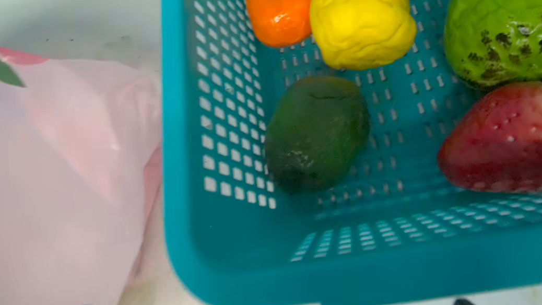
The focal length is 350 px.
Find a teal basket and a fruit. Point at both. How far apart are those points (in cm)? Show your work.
Teal basket: pixel (463, 268), depth: about 12.2 cm
Fruit: pixel (360, 11), depth: about 21.5 cm
Difference in the image plane: about 11.0 cm
Depth difference = 21.5 - 12.2 = 9.3 cm
Distance = sqrt(difference in the image plane^2 + depth difference^2) = sqrt(11.0^2 + 9.3^2) = 14.4 cm
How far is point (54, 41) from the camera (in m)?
0.38
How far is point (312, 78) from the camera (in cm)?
22.0
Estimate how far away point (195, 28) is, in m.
0.21
